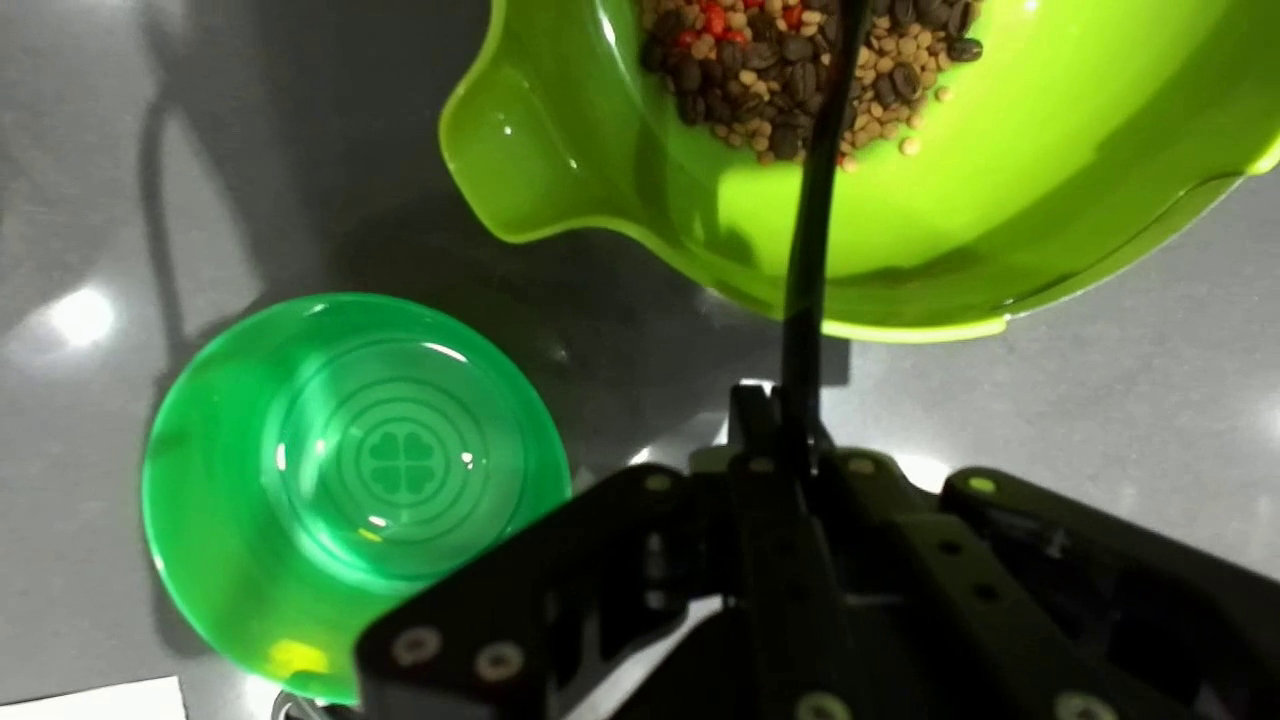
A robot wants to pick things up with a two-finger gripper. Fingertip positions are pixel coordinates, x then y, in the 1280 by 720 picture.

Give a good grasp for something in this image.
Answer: [[184, 284], [326, 429]]

